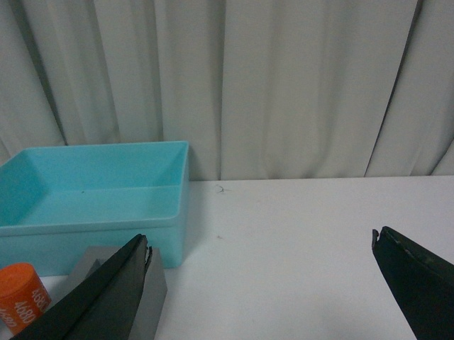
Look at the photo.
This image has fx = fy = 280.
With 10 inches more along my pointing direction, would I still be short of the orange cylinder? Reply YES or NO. NO
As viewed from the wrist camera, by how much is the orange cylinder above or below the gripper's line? Down by 7.7 inches
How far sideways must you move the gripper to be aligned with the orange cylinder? Left by 8.9 inches
